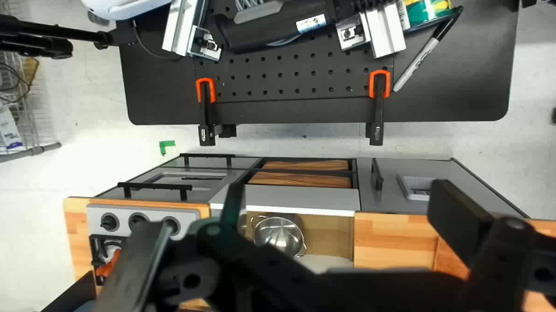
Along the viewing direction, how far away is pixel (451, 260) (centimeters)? 67.2 cm
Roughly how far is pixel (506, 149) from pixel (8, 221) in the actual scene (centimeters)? 219.7 cm
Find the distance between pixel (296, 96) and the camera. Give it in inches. 21.1 in
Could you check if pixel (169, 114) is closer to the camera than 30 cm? no
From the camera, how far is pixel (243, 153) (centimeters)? 136.2 cm
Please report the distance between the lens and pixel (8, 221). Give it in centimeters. 168.1 cm
